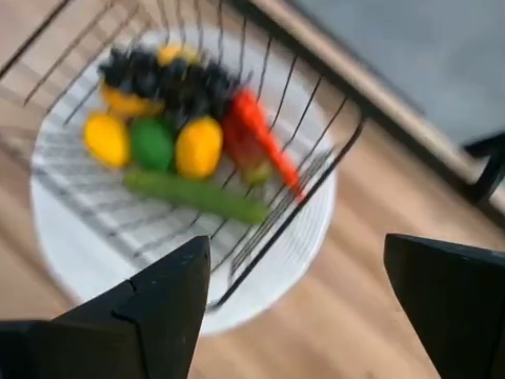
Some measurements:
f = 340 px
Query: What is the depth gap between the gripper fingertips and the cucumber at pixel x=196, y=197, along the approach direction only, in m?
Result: Still 0.250 m.
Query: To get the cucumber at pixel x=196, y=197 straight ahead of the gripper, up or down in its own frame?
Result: Move down.
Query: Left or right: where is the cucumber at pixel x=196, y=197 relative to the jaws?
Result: It's left for the cucumber at pixel x=196, y=197.
